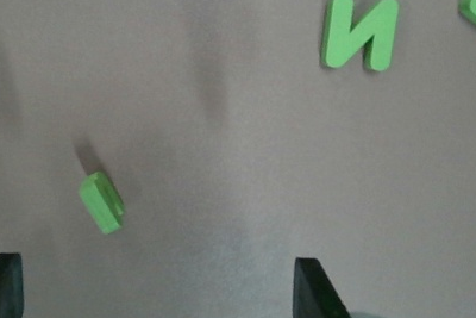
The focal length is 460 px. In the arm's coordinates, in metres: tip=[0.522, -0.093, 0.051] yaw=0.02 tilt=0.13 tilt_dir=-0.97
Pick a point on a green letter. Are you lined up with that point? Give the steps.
Green letter: at (373, 33)
Going straight down, the gripper lands at: (157, 212)
Error right in the picture ~ 0.097 m
Error up in the picture ~ 0.082 m
Picture right, in the arm's axes = (cos(yaw), sin(yaw)) = (cos(0.02), sin(0.02)) = (1.000, 0.020)
Picture up, in the arm's axes = (-sin(yaw), cos(yaw)) = (-0.020, 1.000)
Move = error right * picture right + error up * picture up = 0.097 * (1.000, 0.020) + 0.082 * (-0.020, 1.000) = (0.095, 0.084) m
Target = tip + move = (0.522, -0.093) + (0.095, 0.084) = (0.617, -0.009) m
Length of the move = sqrt(0.095**2 + 0.084**2) = 0.127 m
Lined up (within 0.02 m)? 0.127 >= 0.02, so no
